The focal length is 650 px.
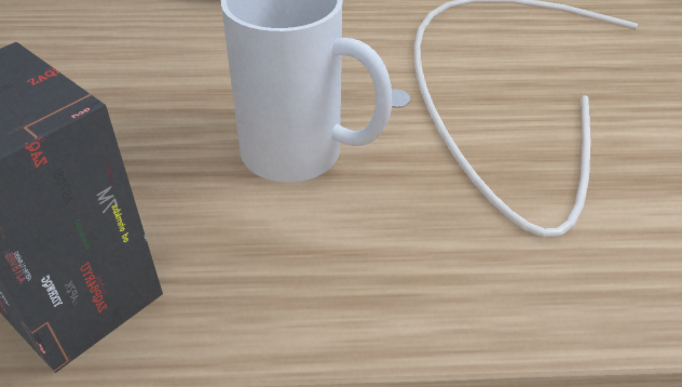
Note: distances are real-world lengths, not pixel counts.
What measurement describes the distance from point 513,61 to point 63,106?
1.230 ft

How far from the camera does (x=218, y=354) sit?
336 mm

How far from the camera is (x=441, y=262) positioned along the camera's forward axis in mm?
382

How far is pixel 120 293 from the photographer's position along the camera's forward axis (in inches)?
13.16

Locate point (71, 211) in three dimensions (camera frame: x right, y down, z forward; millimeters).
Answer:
(-117, 8, 284)

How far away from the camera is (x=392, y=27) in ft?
1.871

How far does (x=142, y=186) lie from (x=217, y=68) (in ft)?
0.456

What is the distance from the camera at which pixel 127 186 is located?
0.303m

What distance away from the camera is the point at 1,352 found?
1.097 feet

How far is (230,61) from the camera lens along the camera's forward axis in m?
0.388

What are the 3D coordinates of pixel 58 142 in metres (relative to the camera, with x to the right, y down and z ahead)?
(-0.113, -0.020, 0.263)

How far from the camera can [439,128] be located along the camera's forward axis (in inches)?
18.28

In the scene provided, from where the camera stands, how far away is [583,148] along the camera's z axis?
45.1cm

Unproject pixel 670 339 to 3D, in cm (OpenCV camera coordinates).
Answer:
(17.6, 7.8, 34.5)
